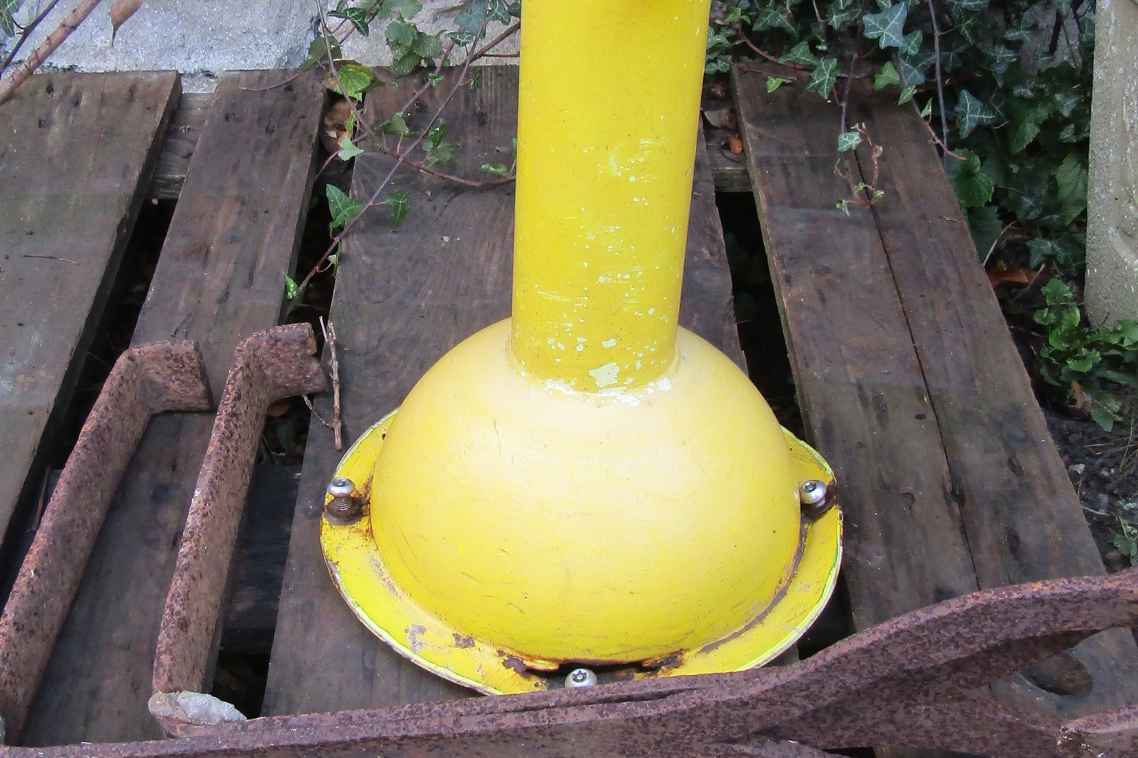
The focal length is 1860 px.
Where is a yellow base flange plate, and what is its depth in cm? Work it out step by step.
Location: (524, 672)
Endpoints: (335, 585), (822, 608)
Apparent size = √((822 - 335)² + (608 - 585)²) = 488 px
Physical size ≈ 29.5 cm
Depth = focal length × physical size / apparent size = 1860 × 29.5 / 488 = 112.4 cm
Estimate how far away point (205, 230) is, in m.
1.498
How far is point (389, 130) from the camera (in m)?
1.589
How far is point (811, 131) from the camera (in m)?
1.589
